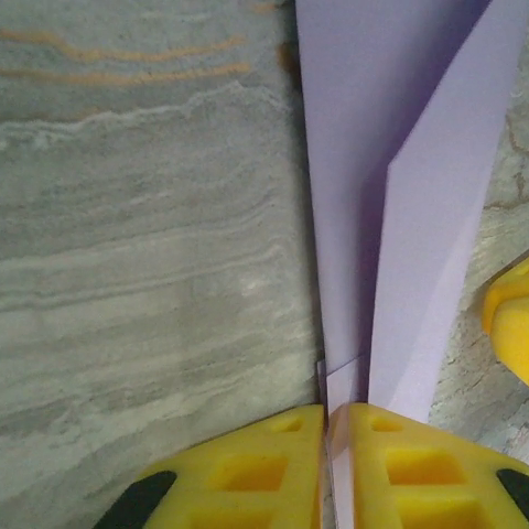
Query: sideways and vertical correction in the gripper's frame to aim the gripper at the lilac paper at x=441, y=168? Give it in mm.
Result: You'd move 23mm right and 50mm up.
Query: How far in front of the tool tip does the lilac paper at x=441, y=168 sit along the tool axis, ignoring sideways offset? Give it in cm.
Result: The lilac paper at x=441, y=168 is 2.4cm ahead.
